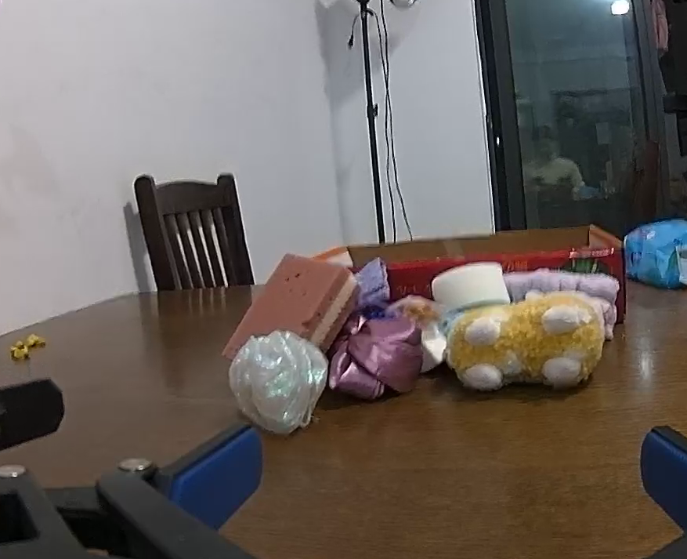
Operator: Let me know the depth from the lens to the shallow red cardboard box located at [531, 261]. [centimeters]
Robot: 48 cm
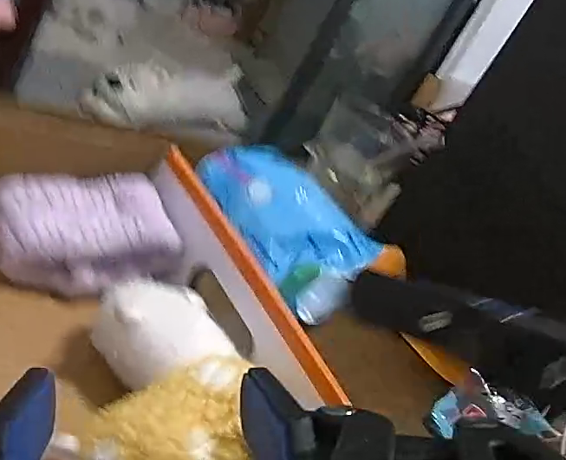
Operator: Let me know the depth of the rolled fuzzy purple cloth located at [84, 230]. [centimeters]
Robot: 32 cm
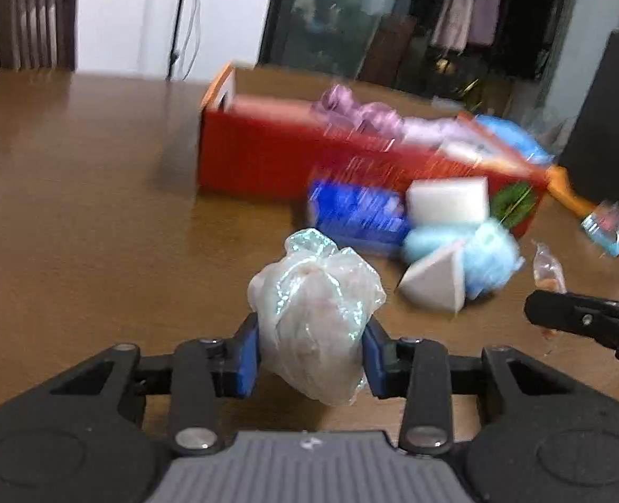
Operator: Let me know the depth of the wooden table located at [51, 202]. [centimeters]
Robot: 24 cm
